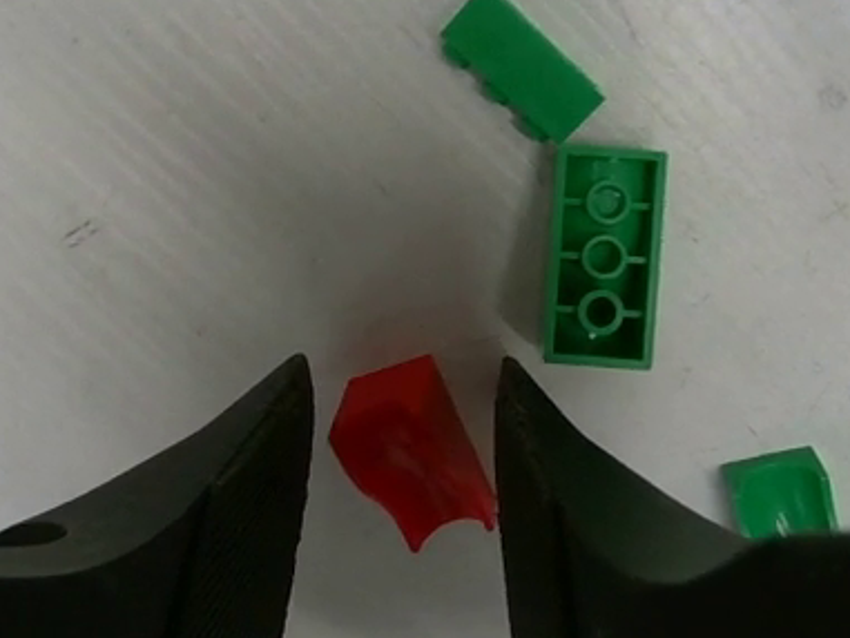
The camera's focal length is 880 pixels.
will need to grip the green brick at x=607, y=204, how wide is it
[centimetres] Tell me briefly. Looks like 1.6 cm.
